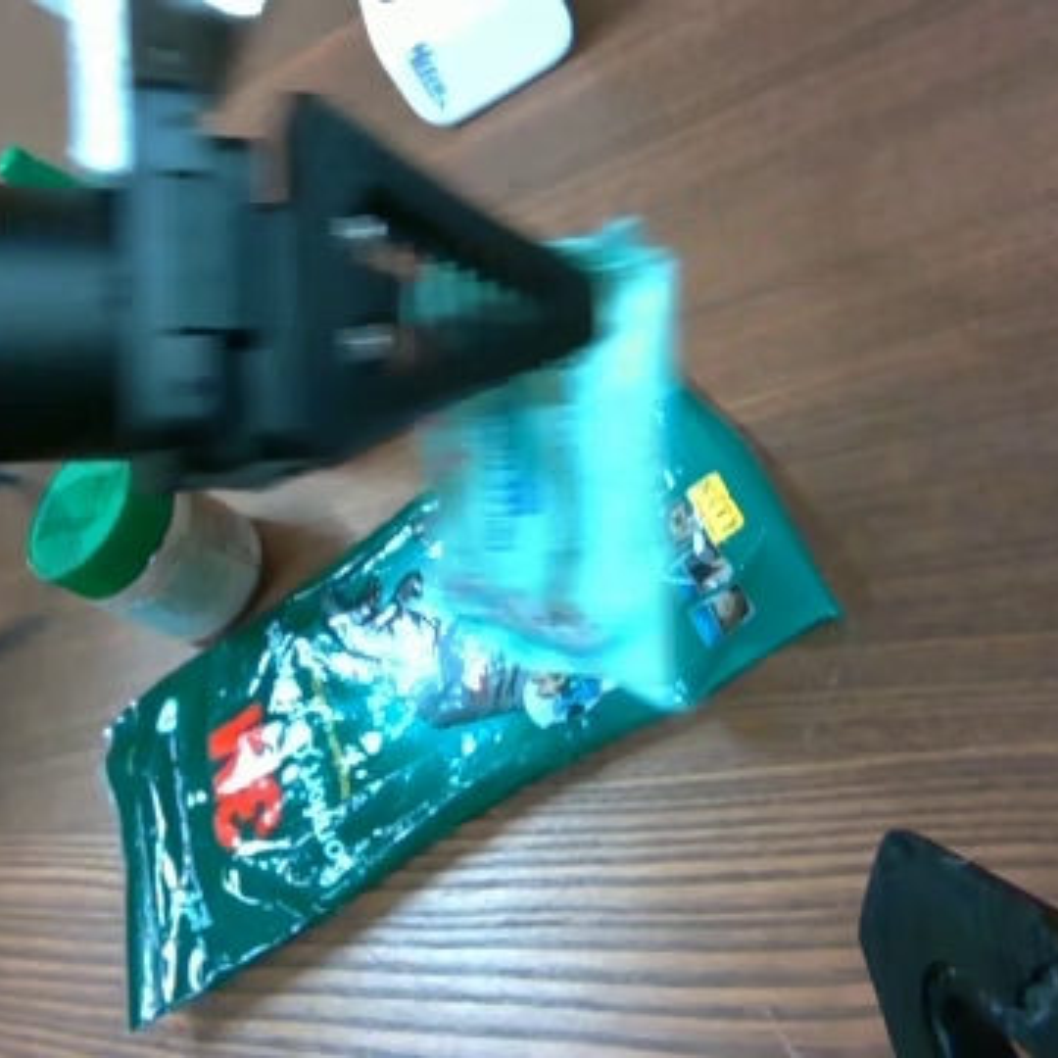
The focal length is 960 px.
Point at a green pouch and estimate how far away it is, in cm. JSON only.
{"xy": [351, 724], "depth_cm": 35.1}
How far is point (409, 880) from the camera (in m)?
0.329
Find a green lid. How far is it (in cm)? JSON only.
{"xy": [98, 530], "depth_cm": 37.6}
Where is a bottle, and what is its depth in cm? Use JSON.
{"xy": [157, 553], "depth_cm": 38.5}
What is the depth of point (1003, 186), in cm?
30.8
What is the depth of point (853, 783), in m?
0.261
